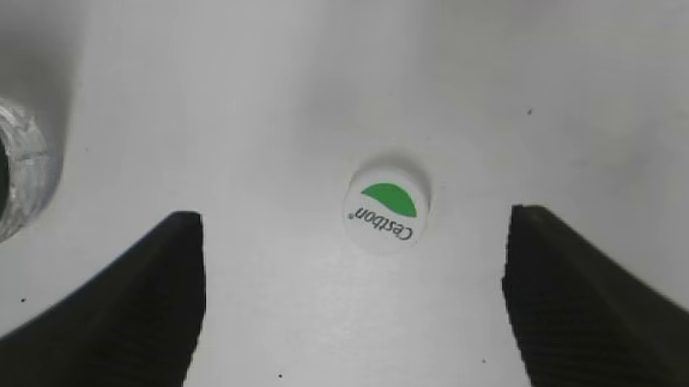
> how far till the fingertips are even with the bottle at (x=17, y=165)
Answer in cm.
8.5 cm.
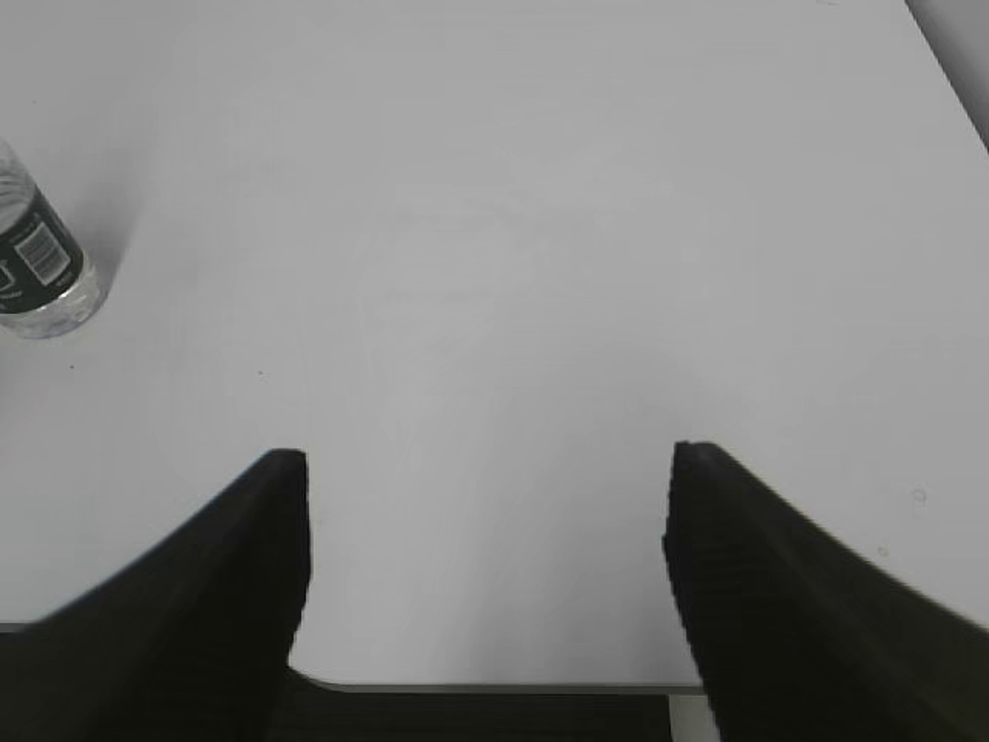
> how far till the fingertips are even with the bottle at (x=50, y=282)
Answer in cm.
28.5 cm.
